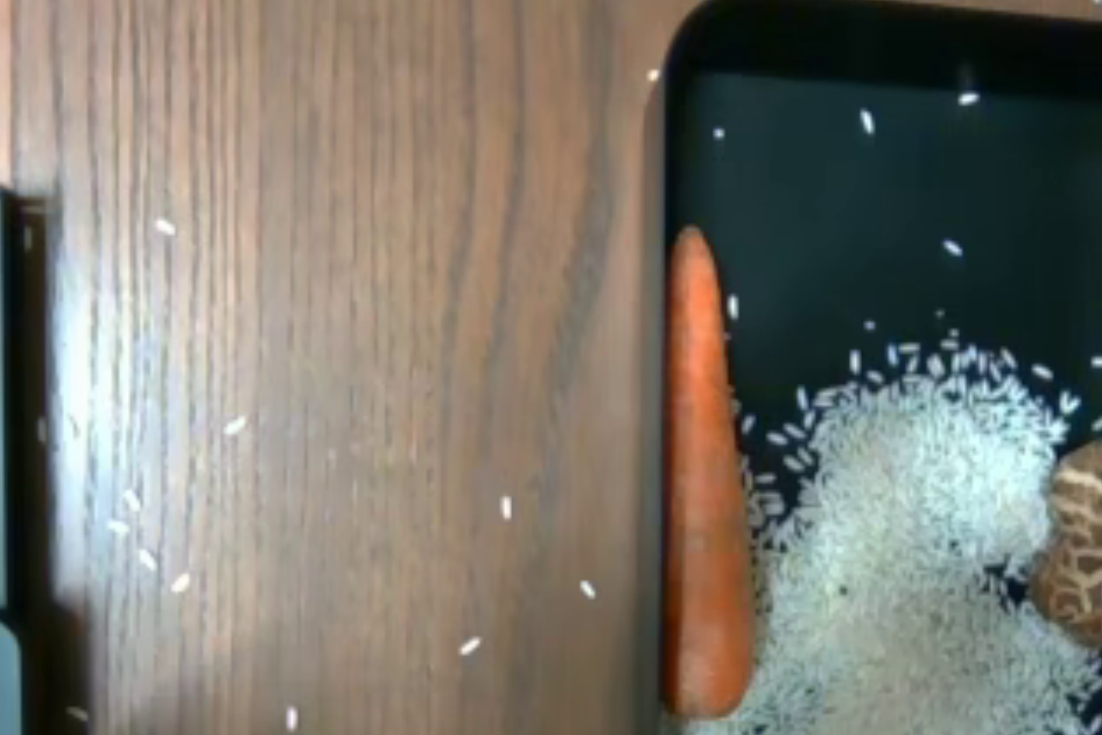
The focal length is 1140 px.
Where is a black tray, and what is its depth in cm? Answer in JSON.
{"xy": [1093, 183], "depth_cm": 35.4}
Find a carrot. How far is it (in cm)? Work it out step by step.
Pixel: (704, 512)
Opposite edges: (710, 250), (710, 715)
Size in pixels = 715 - 250 = 465 px
True size ≈ 12.9 cm
Depth = focal length · true size / size in pixels = 1140 · 12.9 / 465 = 31.6 cm
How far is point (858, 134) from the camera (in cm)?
33.5
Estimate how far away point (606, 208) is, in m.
0.324
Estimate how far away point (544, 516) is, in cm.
32.7
